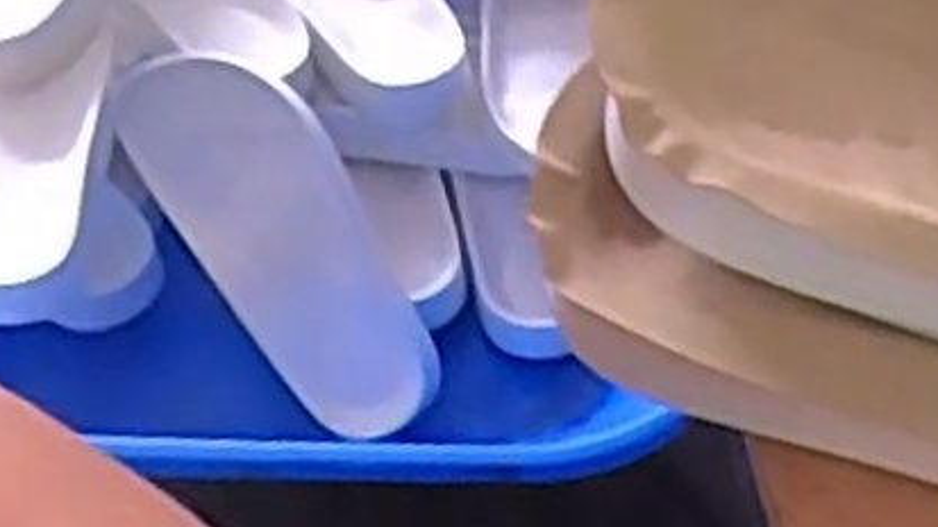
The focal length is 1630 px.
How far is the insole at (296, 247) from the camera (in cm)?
91.8
